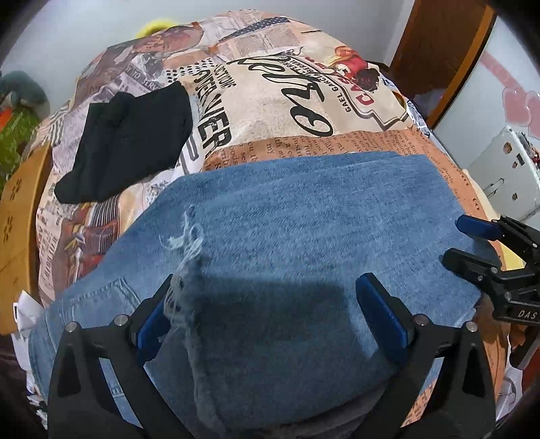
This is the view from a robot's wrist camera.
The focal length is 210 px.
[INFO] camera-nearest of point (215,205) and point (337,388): point (337,388)
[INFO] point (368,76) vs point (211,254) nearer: point (211,254)
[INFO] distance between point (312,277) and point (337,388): 6.7 centimetres
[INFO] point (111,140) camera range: 26.8 centimetres
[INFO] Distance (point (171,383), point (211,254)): 9.0 centimetres
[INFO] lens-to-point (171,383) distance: 8.6 centimetres
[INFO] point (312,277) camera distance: 11.3 centimetres
